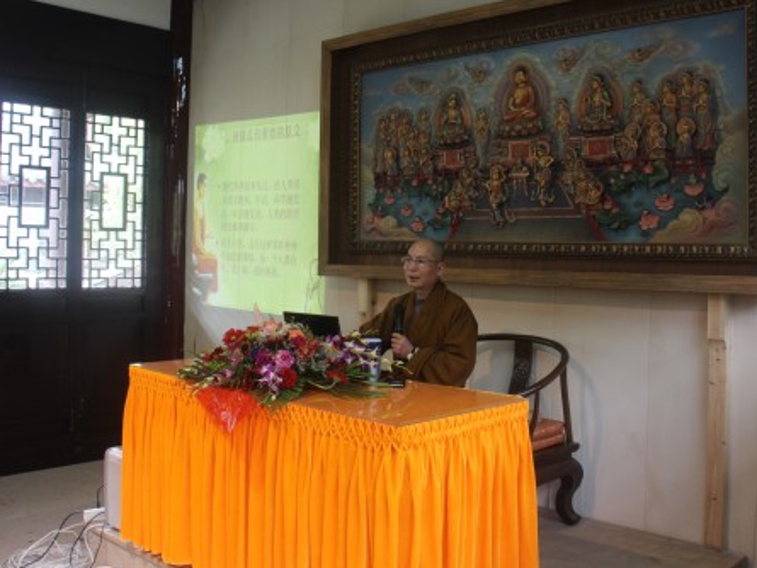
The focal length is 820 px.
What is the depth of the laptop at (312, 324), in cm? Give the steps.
Edge pixels: (284, 321), (340, 326)
Actual size ≈ 22.4 cm
Apparent size = sqrt((340 - 284)^2 + (326 - 321)^2) = 56 px
Distance from the camera = focal length * actual size / apparent size = 820 * 22.4 / 56 = 328.0 cm
